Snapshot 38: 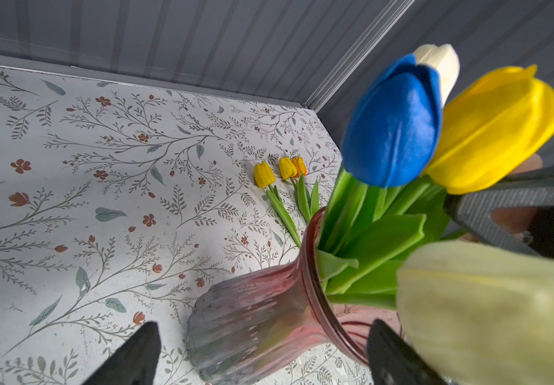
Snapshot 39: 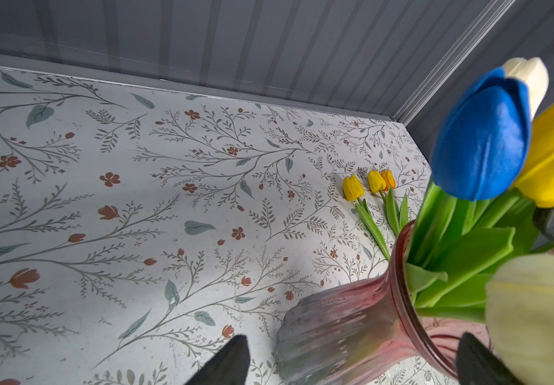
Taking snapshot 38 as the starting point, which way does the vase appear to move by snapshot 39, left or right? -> right
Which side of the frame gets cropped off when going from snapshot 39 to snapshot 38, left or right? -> left
